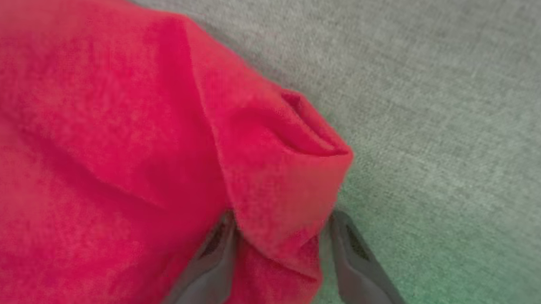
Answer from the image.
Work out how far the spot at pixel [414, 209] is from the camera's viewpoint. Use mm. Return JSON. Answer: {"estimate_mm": 82}
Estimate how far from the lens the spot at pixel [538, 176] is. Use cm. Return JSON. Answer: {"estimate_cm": 7.5}
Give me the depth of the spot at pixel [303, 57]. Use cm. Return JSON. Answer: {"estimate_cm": 8.9}
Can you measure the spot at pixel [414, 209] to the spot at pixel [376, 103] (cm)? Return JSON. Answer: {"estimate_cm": 3.3}
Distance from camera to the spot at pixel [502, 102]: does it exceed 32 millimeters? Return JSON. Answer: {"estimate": true}
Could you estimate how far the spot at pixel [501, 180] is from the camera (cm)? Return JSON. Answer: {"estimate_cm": 7.7}
